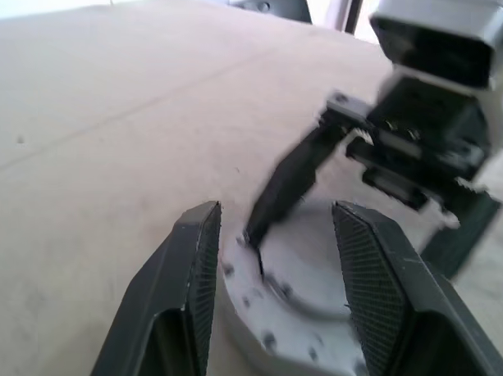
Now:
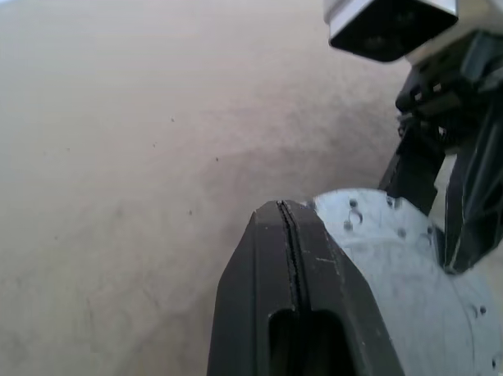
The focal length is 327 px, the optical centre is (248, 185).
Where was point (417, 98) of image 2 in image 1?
moved
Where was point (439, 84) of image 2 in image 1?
moved
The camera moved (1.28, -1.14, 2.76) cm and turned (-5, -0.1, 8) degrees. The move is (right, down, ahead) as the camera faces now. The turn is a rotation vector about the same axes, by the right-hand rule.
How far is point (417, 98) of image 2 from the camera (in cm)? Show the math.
Same point in image 1: it moved, so can't triangulate
Depth by eye ≈ 15.0 cm
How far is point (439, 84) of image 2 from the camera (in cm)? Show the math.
Same point in image 1: it moved, so can't triangulate
Depth by eye ≈ 13.6 cm
